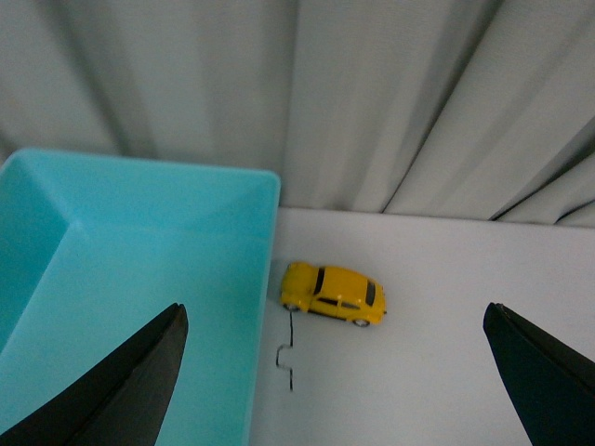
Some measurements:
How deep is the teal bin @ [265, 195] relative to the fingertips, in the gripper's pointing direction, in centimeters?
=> about 24.5 cm
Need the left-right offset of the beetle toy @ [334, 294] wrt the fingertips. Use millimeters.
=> right by 26 mm
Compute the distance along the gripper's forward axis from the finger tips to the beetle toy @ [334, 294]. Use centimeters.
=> about 19.0 cm
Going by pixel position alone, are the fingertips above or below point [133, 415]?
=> above
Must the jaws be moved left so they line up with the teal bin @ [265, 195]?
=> yes
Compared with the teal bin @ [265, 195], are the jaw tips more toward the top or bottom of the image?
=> bottom
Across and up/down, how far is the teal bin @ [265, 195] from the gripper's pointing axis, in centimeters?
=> left by 3.9 cm, down by 8.1 cm
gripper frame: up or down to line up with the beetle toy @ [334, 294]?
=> down
